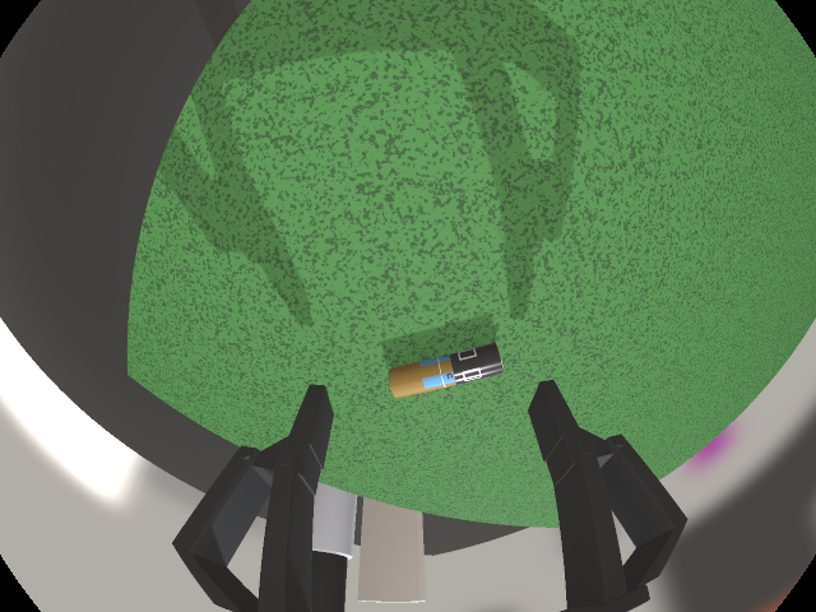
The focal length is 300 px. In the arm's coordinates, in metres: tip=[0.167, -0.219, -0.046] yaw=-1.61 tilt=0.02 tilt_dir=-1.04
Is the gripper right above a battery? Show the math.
Battery: at (445, 370)
Going straight down, the gripper lands at: (432, 380)
Gap right in the image ≈ 0.006 m
Gap up in the image ≈ 0.003 m
Image right, in the arm's axes = (cos(yaw), sin(yaw)) = (cos(-1.61), sin(-1.61)) = (-0.039, -0.999)
Image up, in the arm's axes = (-sin(yaw), cos(yaw)) = (0.999, -0.039)
Move = gap right × image right + gap up × image up = 0.006 × (-0.039, -0.999) + 0.003 × (0.999, -0.039) = (0.003, -0.006) m
Goal = tip + move = (0.167, -0.219) + (0.003, -0.006) = (0.170, -0.225) m
Distance to move = √(0.003² + (-0.006)²) = 0.007 m
Lined up (within 0.02 m)? 0.007 < 0.02, so yes
